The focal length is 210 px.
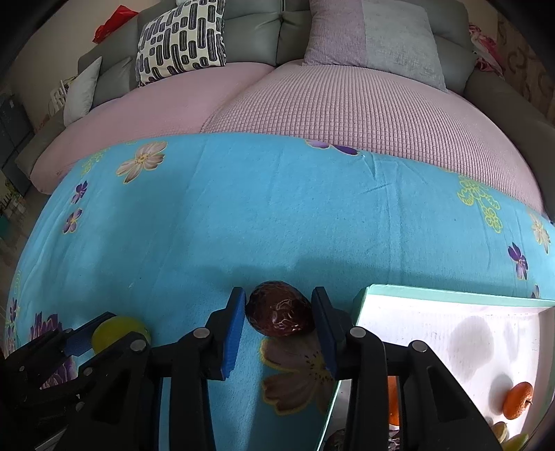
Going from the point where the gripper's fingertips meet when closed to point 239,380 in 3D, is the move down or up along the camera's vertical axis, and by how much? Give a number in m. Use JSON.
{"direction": "down", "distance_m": 0.053}

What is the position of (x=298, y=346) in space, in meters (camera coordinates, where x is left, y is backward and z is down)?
(-0.014, -0.121, 0.067)

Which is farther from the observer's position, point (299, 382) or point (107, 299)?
point (107, 299)

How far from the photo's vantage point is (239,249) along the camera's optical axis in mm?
158

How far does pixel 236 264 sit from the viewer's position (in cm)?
15.3

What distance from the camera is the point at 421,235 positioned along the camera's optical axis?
0.147 m

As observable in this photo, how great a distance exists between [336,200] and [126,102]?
74.2 centimetres

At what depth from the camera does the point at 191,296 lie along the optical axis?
143 mm

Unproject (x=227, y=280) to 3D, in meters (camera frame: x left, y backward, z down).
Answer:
(0.035, -0.147, 0.030)

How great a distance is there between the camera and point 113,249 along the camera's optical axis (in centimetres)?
16.9

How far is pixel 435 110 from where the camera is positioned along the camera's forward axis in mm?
254

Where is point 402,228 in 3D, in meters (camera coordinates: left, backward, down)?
(-0.104, -0.153, -0.009)

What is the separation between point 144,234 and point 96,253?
0.071m

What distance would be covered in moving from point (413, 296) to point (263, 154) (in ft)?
0.613

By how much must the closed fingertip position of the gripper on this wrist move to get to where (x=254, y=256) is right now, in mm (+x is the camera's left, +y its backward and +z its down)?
(17, -25, -23)

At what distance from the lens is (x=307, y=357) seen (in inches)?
4.58

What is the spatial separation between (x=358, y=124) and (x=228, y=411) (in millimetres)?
332

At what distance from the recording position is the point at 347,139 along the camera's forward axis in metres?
0.242

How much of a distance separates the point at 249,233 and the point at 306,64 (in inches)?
20.75

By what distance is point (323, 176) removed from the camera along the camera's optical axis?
188 millimetres

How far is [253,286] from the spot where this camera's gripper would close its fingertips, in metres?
0.022

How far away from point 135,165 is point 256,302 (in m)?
0.255

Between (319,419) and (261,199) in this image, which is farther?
(261,199)

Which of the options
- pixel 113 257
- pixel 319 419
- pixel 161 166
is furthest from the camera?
pixel 161 166

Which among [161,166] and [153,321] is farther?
[161,166]

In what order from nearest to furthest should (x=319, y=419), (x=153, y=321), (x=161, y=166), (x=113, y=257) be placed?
(x=319, y=419), (x=153, y=321), (x=113, y=257), (x=161, y=166)

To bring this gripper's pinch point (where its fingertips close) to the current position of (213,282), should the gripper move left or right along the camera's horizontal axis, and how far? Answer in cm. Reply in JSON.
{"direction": "left", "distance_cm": 4.6}
